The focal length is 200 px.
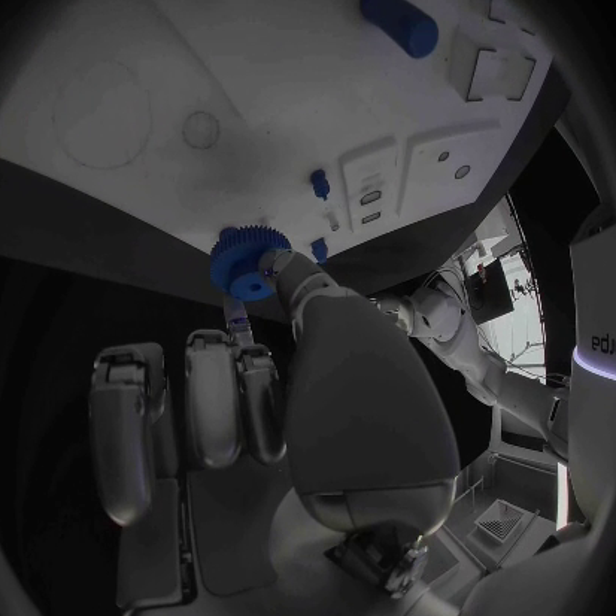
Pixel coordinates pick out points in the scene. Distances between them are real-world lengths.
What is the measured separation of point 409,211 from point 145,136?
291 millimetres

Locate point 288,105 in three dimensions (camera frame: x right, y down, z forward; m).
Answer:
(-0.009, -0.101, 0.101)

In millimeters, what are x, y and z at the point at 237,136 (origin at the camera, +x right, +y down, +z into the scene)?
(-44, -92, 110)

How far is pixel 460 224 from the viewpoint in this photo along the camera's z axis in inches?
13.39

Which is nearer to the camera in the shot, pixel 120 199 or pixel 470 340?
pixel 120 199

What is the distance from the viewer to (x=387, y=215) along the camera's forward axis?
0.805ft

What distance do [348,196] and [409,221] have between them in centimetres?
14.5

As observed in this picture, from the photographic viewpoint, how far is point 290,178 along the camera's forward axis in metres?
0.16

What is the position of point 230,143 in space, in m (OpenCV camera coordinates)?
(-0.050, -0.090, 0.113)

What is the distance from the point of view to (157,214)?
0.13m

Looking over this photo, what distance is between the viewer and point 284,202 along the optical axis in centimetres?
18.5

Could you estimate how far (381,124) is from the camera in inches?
5.13

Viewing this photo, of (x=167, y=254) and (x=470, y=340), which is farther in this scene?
(x=470, y=340)

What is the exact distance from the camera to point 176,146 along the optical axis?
9.5 centimetres

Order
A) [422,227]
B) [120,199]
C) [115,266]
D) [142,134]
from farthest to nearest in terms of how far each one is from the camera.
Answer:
[422,227] > [115,266] > [120,199] > [142,134]

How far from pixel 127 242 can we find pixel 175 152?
0.10 m

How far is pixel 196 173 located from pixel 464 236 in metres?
0.56

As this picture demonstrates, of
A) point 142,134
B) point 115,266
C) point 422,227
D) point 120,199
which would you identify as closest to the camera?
point 142,134

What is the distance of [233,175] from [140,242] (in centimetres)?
10.6

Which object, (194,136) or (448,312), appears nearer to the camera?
(194,136)

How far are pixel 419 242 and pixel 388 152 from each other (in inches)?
10.73

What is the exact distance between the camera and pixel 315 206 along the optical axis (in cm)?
20.6

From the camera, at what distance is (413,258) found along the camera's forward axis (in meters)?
0.45
